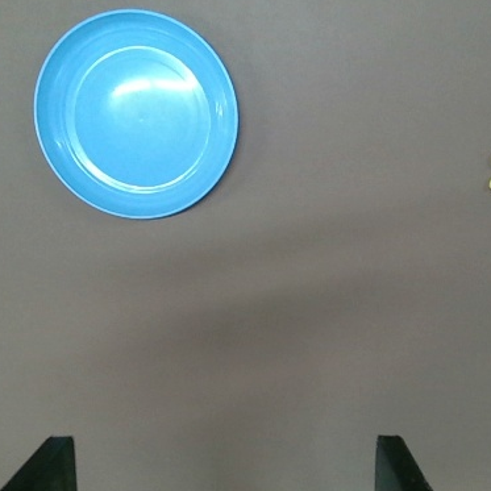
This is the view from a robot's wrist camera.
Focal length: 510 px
Q1. is there a blue plate here
A1. Yes

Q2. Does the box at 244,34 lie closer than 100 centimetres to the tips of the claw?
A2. Not visible

